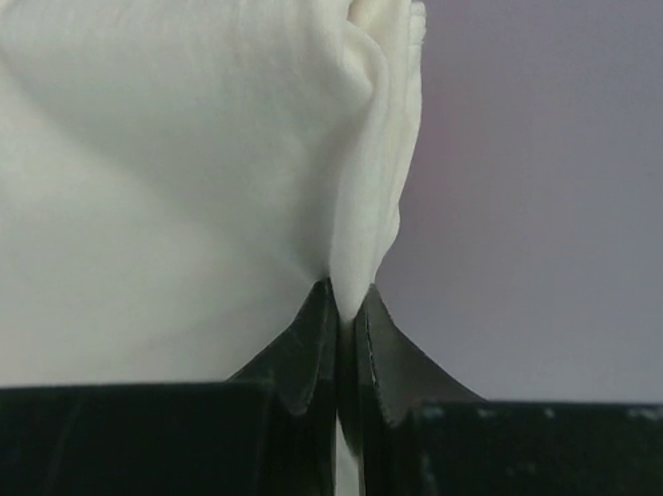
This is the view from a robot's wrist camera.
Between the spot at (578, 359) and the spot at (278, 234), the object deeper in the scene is the spot at (578, 359).
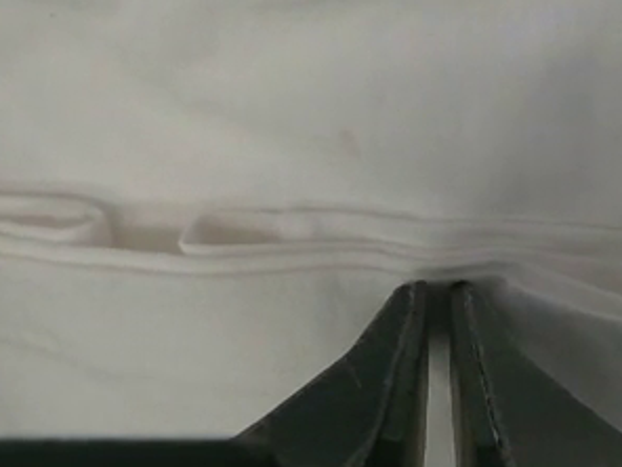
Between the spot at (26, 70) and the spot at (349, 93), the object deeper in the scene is the spot at (26, 70).
